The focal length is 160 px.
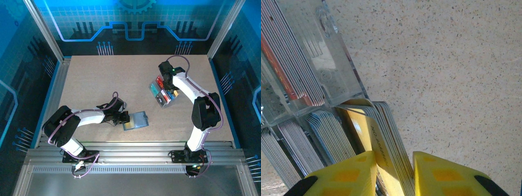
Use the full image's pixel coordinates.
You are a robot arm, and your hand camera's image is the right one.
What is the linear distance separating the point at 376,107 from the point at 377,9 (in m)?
0.159

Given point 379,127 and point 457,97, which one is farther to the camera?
point 457,97

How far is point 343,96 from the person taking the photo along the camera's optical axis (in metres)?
0.186

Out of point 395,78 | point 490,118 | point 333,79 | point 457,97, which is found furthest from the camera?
point 490,118

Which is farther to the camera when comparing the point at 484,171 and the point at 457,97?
the point at 484,171

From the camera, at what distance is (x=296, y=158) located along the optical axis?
114 millimetres

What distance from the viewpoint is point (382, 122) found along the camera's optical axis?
80 mm

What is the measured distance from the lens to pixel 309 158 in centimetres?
11.7

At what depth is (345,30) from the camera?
0.182 meters

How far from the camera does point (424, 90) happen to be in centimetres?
22.9

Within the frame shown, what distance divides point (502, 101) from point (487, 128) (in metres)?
0.057

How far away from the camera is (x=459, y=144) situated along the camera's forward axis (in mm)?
265

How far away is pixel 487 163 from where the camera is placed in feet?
0.969

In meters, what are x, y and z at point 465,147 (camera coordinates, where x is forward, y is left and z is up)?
(0.270, -0.124, -0.081)

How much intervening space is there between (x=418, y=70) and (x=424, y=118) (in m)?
0.069

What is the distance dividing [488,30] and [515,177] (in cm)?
30.3

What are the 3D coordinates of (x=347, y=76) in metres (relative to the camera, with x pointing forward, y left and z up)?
(0.188, 0.053, 0.028)
